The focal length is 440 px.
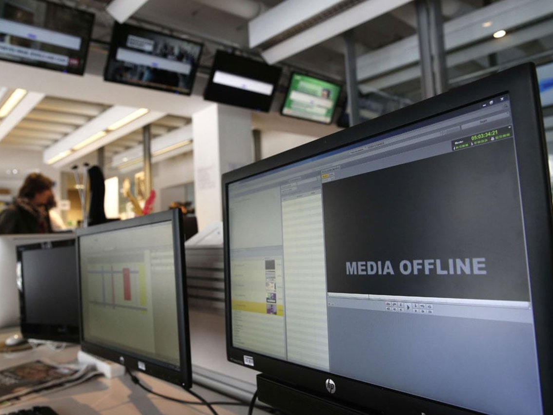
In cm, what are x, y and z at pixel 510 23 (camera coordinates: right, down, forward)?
(146, -115, 273)

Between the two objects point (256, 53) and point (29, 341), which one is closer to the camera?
point (29, 341)

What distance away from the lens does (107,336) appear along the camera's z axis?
106 centimetres

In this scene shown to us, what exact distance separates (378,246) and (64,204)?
25.3 feet

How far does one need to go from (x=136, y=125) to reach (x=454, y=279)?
576cm

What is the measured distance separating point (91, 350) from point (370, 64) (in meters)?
3.26

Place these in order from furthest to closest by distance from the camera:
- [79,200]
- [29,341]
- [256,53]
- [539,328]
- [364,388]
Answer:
[79,200]
[256,53]
[29,341]
[364,388]
[539,328]

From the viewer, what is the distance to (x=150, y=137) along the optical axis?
20.8 feet

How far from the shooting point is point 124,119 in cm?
550

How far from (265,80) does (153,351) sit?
360 centimetres

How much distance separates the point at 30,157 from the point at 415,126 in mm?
8868

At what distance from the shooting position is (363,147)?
1.84 ft

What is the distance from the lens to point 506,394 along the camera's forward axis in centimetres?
41

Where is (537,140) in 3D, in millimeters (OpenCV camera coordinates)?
(236, -61, 397)

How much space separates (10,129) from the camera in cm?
572

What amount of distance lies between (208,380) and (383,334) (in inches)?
27.9

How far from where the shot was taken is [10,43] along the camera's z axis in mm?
2665

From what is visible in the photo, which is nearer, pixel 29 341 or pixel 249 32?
pixel 29 341

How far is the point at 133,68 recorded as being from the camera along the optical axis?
321 centimetres

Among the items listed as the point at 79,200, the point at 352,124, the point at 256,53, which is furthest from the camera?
the point at 79,200

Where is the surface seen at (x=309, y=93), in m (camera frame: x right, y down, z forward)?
(0.35, -1.19, 4.56)

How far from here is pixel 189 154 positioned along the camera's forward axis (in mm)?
8150

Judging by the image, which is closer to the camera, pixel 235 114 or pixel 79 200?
pixel 235 114
